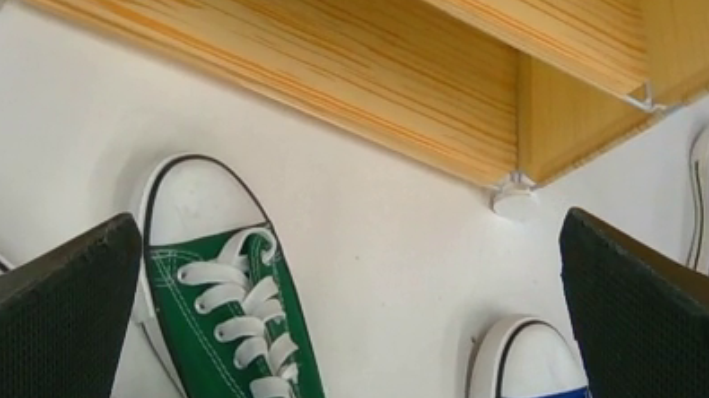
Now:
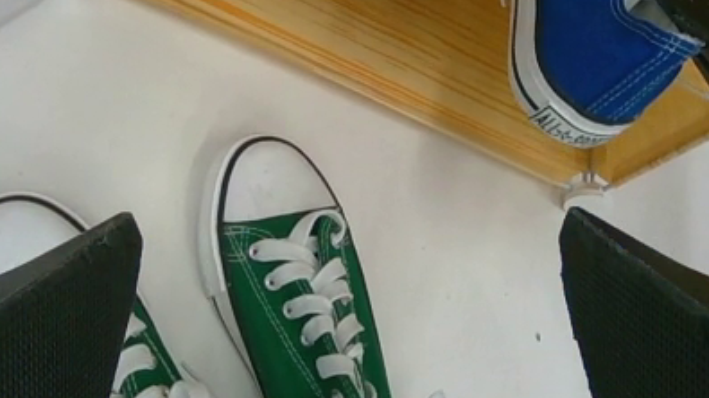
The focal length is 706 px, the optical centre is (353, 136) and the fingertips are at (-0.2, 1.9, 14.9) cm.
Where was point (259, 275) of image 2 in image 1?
[188, 299]
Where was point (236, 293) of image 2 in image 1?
[165, 318]
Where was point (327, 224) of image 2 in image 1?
[257, 242]
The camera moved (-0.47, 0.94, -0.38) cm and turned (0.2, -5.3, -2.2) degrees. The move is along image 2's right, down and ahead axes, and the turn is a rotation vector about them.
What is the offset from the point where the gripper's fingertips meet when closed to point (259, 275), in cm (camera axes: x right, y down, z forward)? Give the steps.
Match in image 1: (188, 299)
Lens distortion: small
Corrected for the turn = (188, 299) rotated by (-0.2, 5.3, 2.2) degrees = (249, 294)
Shift in y = 294 − 275 = 19 px
Pixels from centre = 294 − 136 = 158 px
Depth = (focal length × move down − pixels from centre × move ahead) / shift = (706 × 0.94 − 158 × (-0.38)) / 19 = (663.64 − (-60.04)) / 19 = 723.68 / 19 = 38.1 cm
Right of the camera = (x − centre x) × depth / focal length = (259 − 353) × 38.1 / 706 = -5.1 cm
Down from the camera = (y − centre y) × depth / focal length = (275 − 136) × 38.1 / 706 = 7.5 cm
From the fingertips = (right, down, depth) − fingertips = (-5.1, 7.5, 38.1) − (-0.2, 1.9, 14.9) = (-4.9, 5.6, 23.2) cm
Would the fingertips close on that exact spot? no
